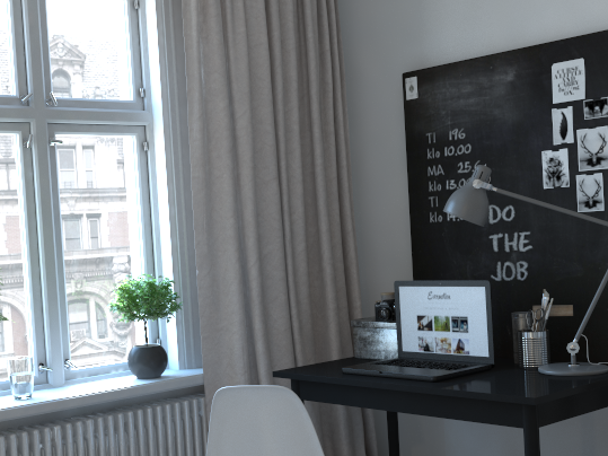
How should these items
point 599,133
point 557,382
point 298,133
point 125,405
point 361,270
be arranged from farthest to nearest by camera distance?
1. point 361,270
2. point 298,133
3. point 125,405
4. point 599,133
5. point 557,382

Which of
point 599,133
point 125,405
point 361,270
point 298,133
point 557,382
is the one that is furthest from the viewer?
point 361,270

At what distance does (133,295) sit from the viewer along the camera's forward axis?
3.80 m

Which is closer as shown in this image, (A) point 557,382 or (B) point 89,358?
(A) point 557,382

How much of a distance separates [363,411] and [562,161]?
1389mm

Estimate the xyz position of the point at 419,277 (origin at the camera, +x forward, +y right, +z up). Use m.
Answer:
(4.17, 0.48, -0.20)

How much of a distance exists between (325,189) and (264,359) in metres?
0.78

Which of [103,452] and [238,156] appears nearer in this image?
[103,452]

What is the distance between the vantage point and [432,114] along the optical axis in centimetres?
409

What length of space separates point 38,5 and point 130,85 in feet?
1.64

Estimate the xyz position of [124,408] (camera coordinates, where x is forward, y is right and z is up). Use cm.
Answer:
(378, -69, -69)

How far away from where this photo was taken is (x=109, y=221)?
13.0ft

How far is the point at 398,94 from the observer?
4.29 meters

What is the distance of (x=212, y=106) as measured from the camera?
3.91 m

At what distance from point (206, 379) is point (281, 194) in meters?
0.82

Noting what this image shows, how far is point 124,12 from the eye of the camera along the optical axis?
13.3 feet

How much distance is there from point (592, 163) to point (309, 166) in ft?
3.99

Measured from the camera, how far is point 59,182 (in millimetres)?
3820

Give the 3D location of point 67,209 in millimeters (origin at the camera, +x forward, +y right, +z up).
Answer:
(3838, -917, 72)

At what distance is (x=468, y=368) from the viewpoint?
343 centimetres

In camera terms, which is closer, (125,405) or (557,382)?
(557,382)

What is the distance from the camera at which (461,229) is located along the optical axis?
400cm

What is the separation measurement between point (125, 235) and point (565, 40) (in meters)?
1.83
